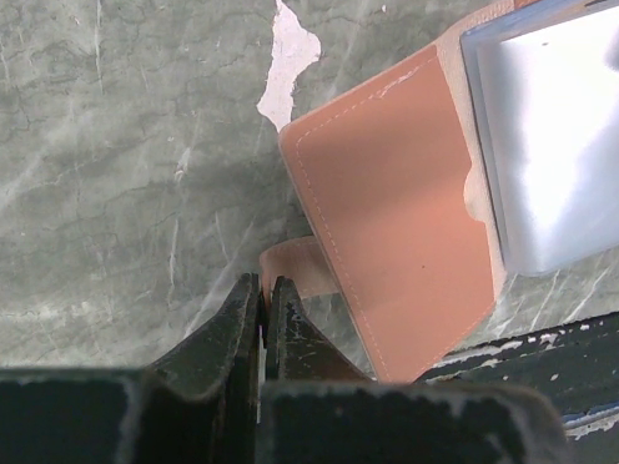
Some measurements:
- Less than 63mm between the lens and pixel column 261, row 110?
= No.
- I'd like the distance from the camera to pixel column 414, row 454. [mm] Just the number.
= 31
- How much distance separates the camera from pixel column 211, row 223 in mm? Just the number.
= 159
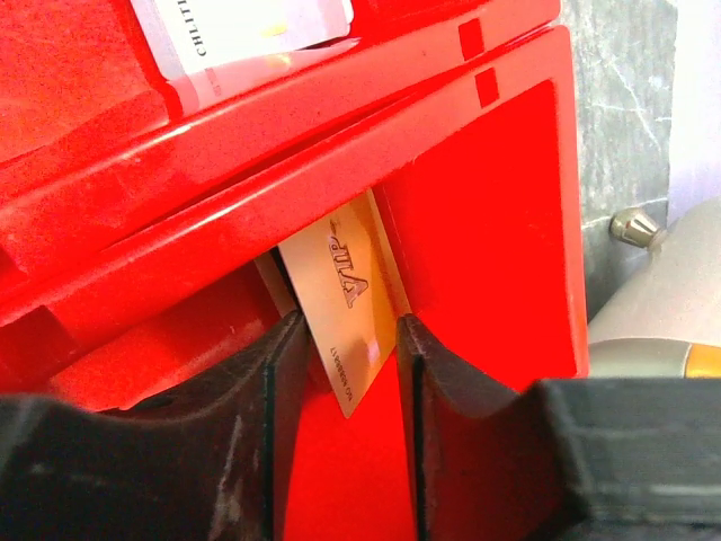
- Less than 100mm between the lens and pixel column 462, row 191?
= No.
- I'd like the distance from the camera to pixel column 486, row 380. [mm] Just the number.
= 87
- How much distance separates the camera from pixel column 204, row 205 in mm? Just the number.
= 67
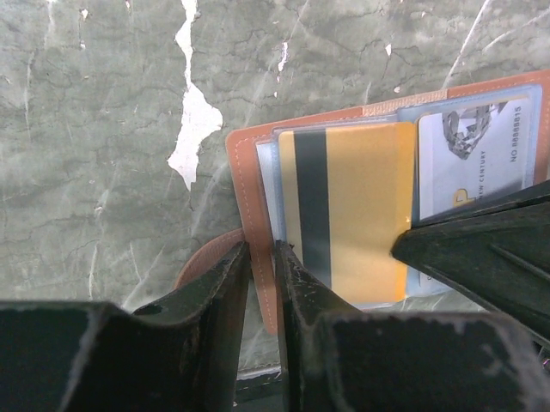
- Less than 100mm between the lens and pixel column 351, row 265?
= No.
- I'd like the distance from the camera to pixel column 399, row 308. [mm] Just the number.
= 203
- How much distance separates the camera from pixel column 455, row 339 in mm? Just the number.
= 32
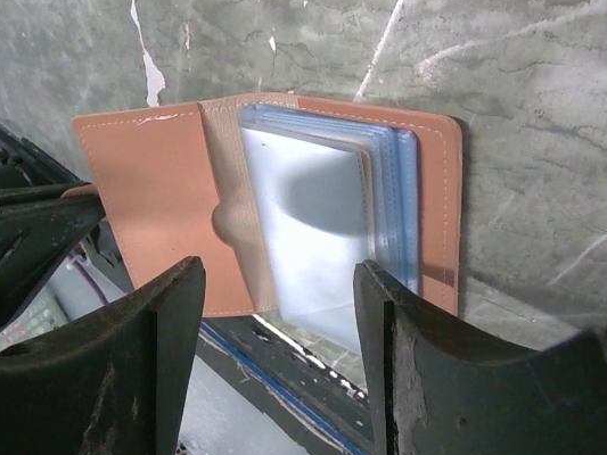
- Less than 1000mm between the lens and pixel column 74, row 304?
= Yes.
- I'd like the distance from the camera to pixel column 73, row 350. [mm] Just the number.
= 73
- How much distance separates the camera from pixel column 400, row 215 in mm? Just the number.
= 141
